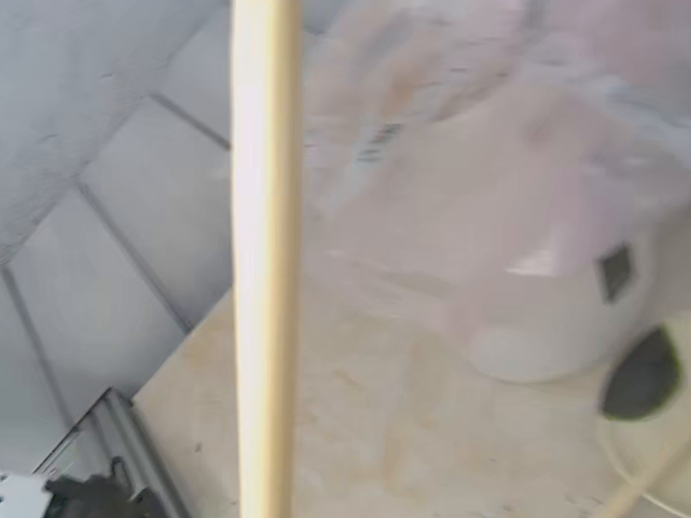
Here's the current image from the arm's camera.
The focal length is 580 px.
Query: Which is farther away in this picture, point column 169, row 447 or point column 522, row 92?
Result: point column 169, row 447
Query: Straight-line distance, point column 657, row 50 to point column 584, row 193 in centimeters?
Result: ~5.9 cm
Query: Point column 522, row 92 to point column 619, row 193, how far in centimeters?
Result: ~6.6 cm
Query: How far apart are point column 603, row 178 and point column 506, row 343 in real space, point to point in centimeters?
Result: ~16.5 cm
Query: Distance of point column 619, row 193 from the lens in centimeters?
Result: ~30.5 cm
